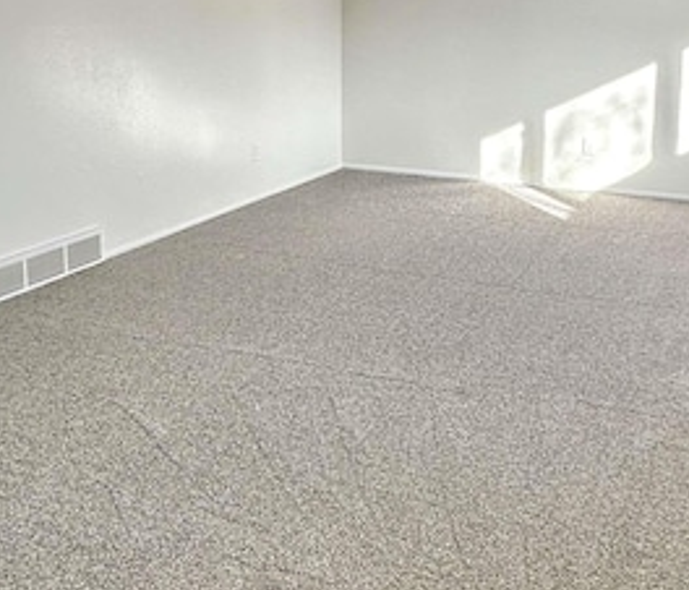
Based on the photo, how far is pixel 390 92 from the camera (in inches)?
262

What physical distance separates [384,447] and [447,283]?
1615 millimetres

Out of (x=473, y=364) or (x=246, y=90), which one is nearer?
(x=473, y=364)

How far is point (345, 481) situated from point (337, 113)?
460 cm

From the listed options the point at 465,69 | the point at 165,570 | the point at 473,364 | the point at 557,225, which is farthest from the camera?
the point at 465,69

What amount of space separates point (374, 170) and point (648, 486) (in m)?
4.57

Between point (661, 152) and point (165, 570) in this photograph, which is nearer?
point (165, 570)

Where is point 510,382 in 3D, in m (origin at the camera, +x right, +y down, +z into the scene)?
(0.60, 0.30, 3.27)

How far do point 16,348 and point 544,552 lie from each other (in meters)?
2.25

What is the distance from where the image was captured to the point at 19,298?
166 inches

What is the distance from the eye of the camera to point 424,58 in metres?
6.45

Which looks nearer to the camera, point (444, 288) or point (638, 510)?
point (638, 510)

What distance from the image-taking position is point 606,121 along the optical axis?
19.8 ft

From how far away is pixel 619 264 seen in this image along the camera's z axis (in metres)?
4.55

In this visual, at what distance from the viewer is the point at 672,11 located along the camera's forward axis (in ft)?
18.4

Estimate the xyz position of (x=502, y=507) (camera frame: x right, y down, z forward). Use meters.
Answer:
(0.44, 0.56, 2.52)

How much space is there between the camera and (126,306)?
13.4 ft

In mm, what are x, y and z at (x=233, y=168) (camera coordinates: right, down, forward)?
(-686, -816, 5685)

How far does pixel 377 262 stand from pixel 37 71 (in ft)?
6.12

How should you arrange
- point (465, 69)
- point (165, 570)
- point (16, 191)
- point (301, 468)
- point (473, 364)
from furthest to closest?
1. point (465, 69)
2. point (16, 191)
3. point (473, 364)
4. point (301, 468)
5. point (165, 570)

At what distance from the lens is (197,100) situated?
205 inches

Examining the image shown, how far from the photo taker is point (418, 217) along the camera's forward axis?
5519mm

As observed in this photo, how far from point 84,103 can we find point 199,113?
3.11 ft
